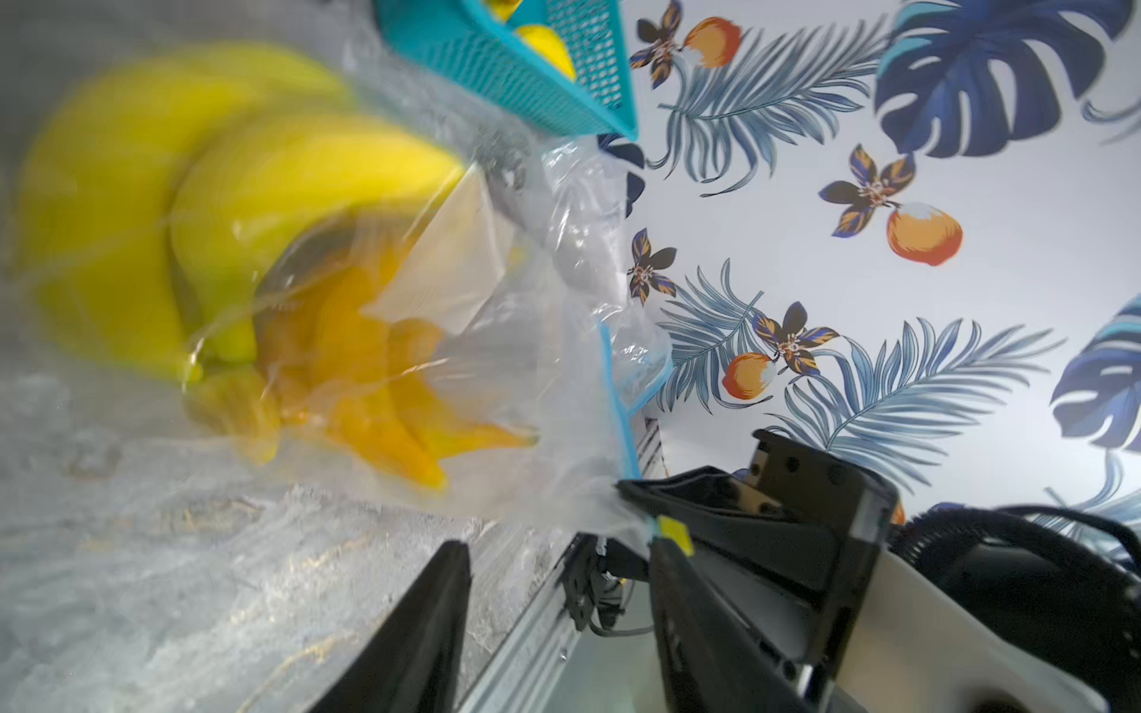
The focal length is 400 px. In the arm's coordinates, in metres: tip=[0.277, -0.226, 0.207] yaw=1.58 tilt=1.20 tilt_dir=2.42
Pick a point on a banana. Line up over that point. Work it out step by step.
Banana: at (97, 325)
Spot straight below the gripper: (212, 515)
Error right in the image ~ -0.055 m
Error up in the image ~ 0.072 m
Image right, in the arm's axes = (cos(yaw), sin(yaw)) = (cos(1.58), sin(1.58)) = (-0.009, 1.000)
Image up, in the arm's axes = (-sin(yaw), cos(yaw)) = (-1.000, -0.009)
Move = error right * image right + error up * image up = -0.055 * (-0.009, 1.000) + 0.072 * (-1.000, -0.009) = (-0.072, -0.056) m
New position = tip + move = (0.277, -0.226) + (-0.072, -0.056) = (0.205, -0.282) m
Distance to move = sqrt((-0.072)**2 + (-0.056)**2) = 0.091 m
Lined up before moving (within 0.02 m)? 0.091 >= 0.02, so no
